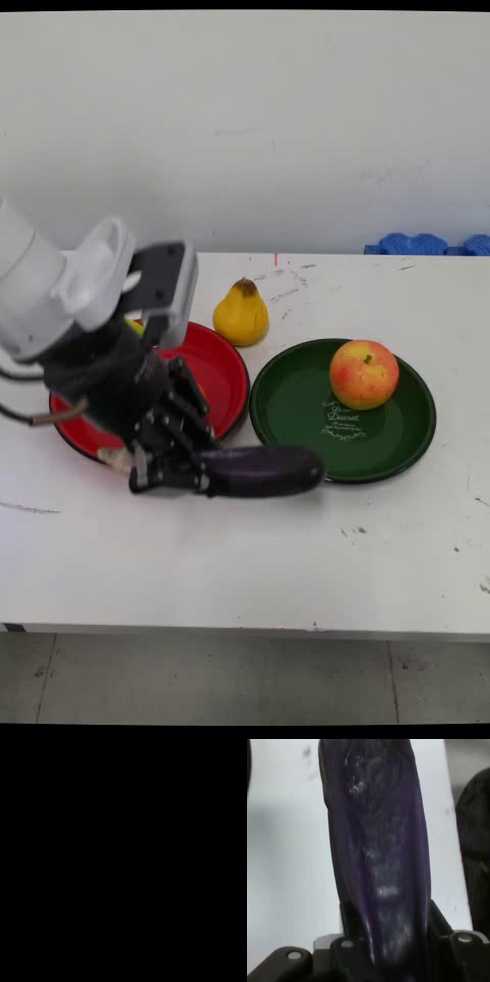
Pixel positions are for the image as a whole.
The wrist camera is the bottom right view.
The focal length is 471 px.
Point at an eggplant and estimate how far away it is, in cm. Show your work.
Position in the image: (379, 842)
Edge pixels: (332, 862), (428, 849)
Size in pixels = sqrt((428 - 332)^2 + (862 - 849)^2) = 97 px
True size: about 3.7 cm
Distance = focal length * true size / size in pixels = 471 * 3.7 / 97 = 18.0 cm
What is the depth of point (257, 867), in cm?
34.4
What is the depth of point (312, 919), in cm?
33.8
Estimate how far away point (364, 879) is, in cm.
17.4
